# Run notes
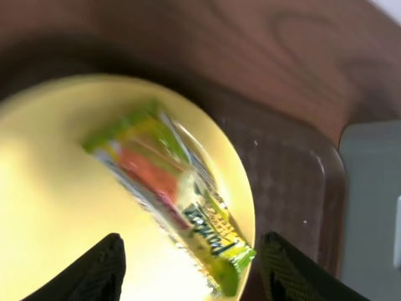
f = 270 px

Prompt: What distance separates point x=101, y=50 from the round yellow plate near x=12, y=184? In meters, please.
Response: 0.096 meters.

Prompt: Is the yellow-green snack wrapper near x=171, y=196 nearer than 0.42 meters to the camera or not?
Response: Yes.

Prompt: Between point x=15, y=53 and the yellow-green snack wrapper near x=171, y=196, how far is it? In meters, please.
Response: 0.123 meters.

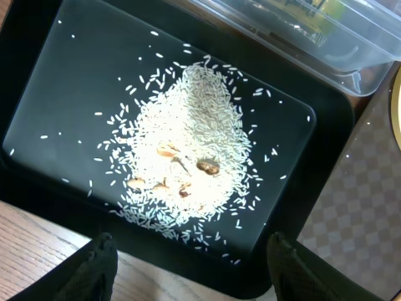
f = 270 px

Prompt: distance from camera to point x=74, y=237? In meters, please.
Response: 0.246 meters.

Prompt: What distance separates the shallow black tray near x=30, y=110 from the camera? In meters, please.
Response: 0.230 meters.

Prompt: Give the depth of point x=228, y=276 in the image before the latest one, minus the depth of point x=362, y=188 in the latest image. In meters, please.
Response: -0.092 meters.

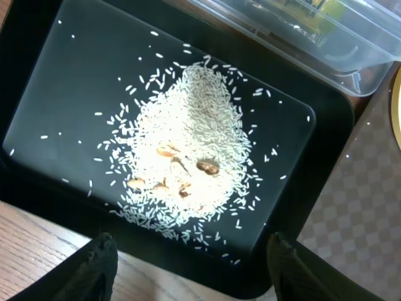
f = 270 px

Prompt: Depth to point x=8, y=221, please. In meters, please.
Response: 0.240 meters.

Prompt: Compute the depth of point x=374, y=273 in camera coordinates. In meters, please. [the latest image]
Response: 0.277 meters.

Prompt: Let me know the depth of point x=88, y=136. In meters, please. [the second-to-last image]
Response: 0.237 meters.

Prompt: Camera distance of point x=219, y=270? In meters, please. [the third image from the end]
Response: 0.175 meters.

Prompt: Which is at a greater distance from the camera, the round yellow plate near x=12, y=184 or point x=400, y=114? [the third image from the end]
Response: Point x=400, y=114.

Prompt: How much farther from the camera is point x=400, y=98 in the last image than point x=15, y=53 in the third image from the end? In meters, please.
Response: 0.103 meters.

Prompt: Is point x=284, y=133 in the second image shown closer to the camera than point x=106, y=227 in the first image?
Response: No.

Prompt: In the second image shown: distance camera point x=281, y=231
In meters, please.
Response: 0.245 meters.

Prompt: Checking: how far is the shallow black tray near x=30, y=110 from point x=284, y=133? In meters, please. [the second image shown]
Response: 0.228 meters.

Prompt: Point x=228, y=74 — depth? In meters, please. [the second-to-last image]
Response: 0.244 meters.

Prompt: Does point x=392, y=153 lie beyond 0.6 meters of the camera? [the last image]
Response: No.

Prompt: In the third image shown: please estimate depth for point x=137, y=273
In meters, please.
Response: 0.257 meters.

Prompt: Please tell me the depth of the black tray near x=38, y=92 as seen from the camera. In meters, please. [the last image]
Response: 0.230 meters.

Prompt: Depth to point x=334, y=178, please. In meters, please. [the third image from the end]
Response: 0.263 meters.

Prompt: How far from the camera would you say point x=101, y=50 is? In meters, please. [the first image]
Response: 0.173 meters.

